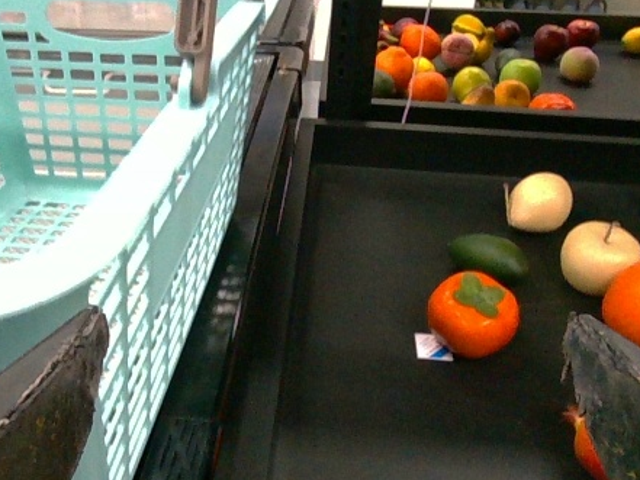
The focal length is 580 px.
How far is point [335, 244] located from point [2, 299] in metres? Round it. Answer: about 0.59 m
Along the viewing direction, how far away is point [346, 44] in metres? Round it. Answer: about 0.93 m
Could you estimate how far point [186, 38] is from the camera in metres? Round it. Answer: about 0.23 m
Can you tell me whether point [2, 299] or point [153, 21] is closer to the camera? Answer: point [2, 299]
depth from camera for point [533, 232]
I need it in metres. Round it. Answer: about 0.78 m
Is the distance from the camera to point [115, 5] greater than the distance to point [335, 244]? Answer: no
